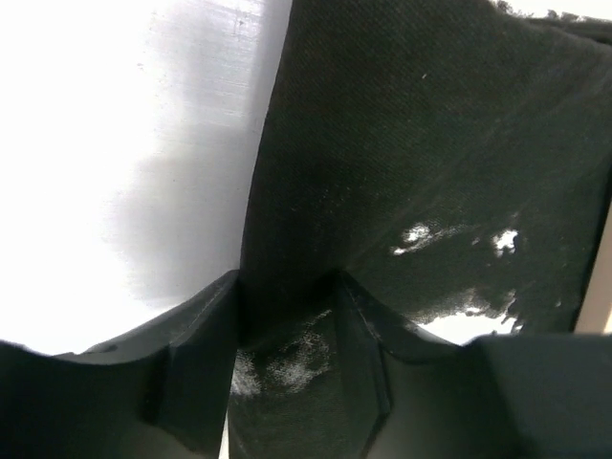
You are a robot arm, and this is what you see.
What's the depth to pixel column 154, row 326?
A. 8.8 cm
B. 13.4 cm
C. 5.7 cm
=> A.
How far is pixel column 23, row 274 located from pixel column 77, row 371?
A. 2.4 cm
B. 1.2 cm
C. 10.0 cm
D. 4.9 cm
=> C.
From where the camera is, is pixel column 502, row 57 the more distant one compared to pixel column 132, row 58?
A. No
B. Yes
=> B.
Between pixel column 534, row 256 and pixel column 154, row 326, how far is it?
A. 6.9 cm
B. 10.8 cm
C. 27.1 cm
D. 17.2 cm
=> D.
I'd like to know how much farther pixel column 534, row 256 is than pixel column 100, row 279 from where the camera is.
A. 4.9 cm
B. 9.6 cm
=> A.
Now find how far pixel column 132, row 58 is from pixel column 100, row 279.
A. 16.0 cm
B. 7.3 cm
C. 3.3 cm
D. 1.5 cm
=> B.
